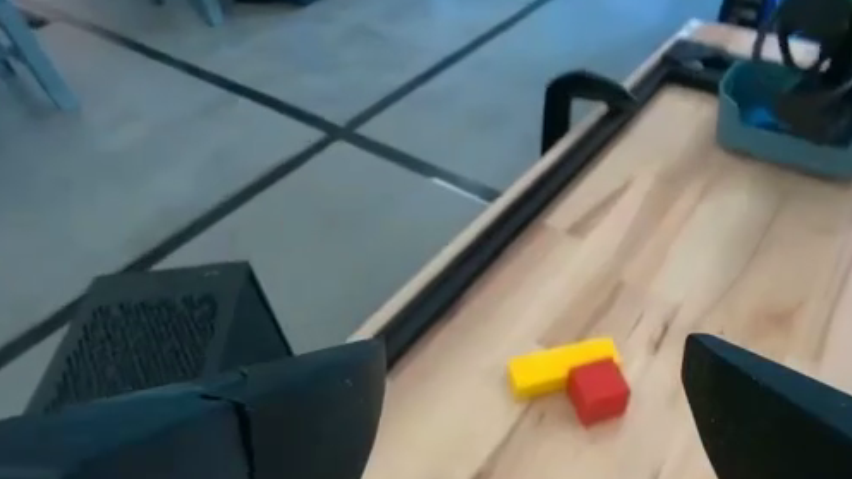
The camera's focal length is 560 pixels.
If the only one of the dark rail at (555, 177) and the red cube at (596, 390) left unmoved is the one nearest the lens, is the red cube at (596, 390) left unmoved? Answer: yes
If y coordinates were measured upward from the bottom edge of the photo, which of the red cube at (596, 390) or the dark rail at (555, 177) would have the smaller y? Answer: the red cube
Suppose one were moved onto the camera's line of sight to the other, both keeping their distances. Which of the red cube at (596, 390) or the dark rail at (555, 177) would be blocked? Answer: the dark rail
